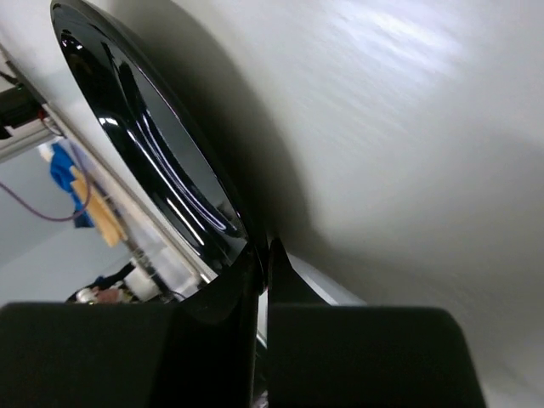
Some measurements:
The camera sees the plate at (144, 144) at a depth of 198 mm.
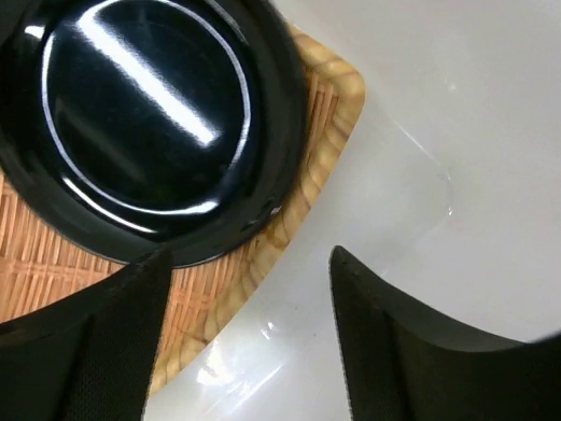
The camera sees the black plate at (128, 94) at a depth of 179 mm.
